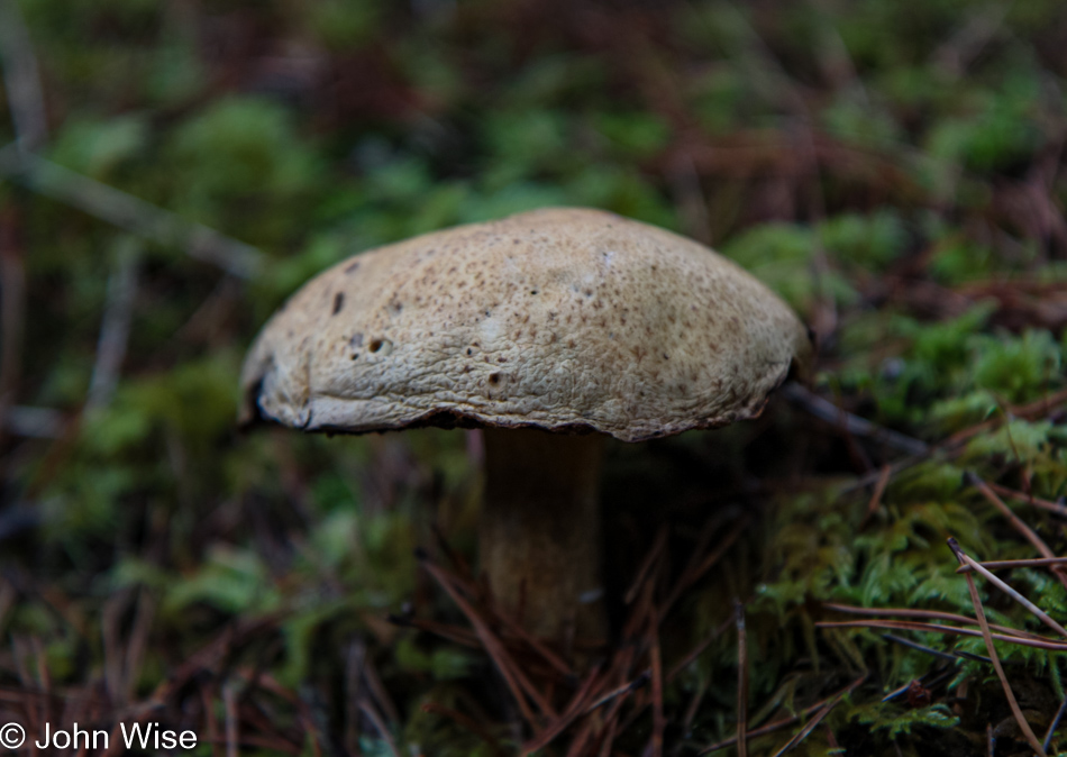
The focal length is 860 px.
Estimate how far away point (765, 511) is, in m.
0.172
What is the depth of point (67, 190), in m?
0.275
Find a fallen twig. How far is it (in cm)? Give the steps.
Position in the image: (115, 325)
Edges: (99, 406), (133, 239)
Size in pixels = sqrt((133 - 99)^2 + (406 - 239)^2) = 170 px
Actual size ≈ 5.1 cm
Distance from the camera = focal length * actual size / size in pixels = 860 * 5.1 / 170 = 25.8 cm
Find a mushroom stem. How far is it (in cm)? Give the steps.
Position in the image: (544, 530)
Edges: (530, 429), (557, 640)
Size in pixels = sqrt((557 - 530)^2 + (640 - 429)^2) = 213 px
Actual size ≈ 4.1 cm
Distance from the camera = focal length * actual size / size in pixels = 860 * 4.1 / 213 = 16.6 cm
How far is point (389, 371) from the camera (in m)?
0.129
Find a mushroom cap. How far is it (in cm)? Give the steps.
Position in the image: (525, 334)
Edges: (251, 352), (799, 320)
Size in pixels = sqrt((799 - 251)^2 + (352 - 320)^2) = 549 px
Actual size ≈ 8.5 cm
Distance from the camera = focal length * actual size / size in pixels = 860 * 8.5 / 549 = 13.3 cm
